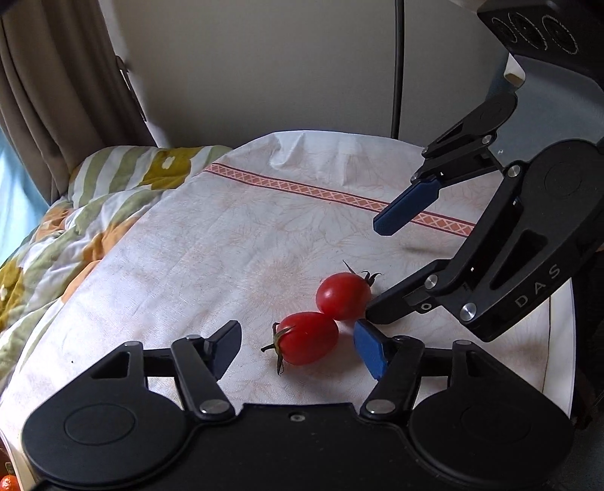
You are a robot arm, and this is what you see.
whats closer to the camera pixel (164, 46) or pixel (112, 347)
pixel (112, 347)
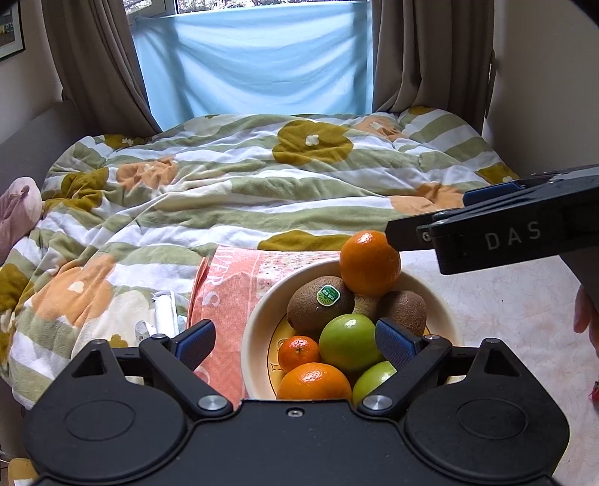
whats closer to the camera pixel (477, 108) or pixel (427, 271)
pixel (427, 271)
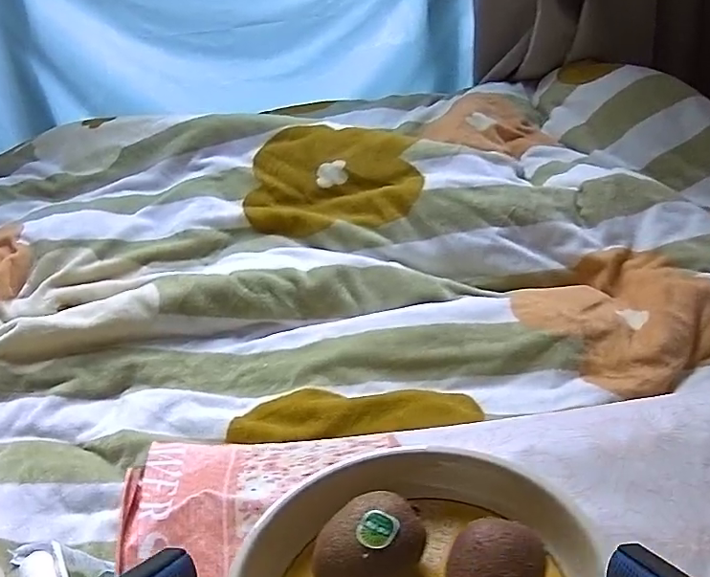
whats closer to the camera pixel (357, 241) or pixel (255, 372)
pixel (255, 372)
